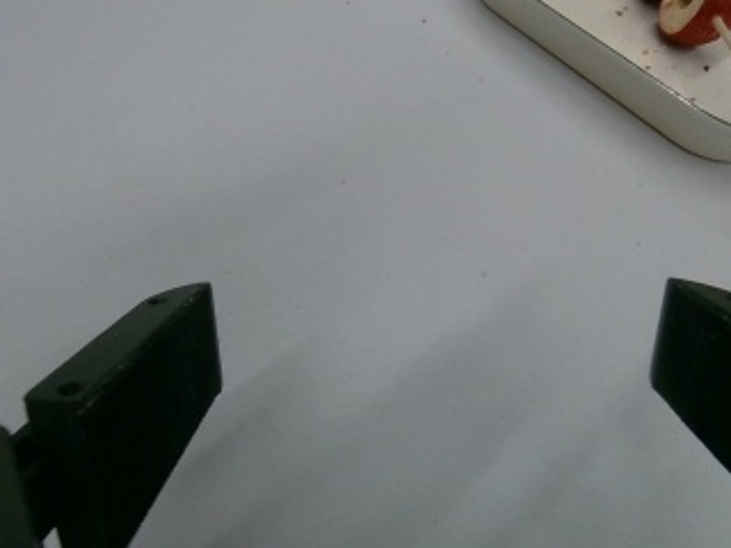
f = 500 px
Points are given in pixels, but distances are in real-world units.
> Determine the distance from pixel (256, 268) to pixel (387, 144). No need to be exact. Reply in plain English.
The distance is about 6 centimeters.
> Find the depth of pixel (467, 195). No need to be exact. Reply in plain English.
15 centimeters from the camera.
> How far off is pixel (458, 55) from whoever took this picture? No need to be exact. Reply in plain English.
The camera is 19 centimeters from pixel (458, 55).
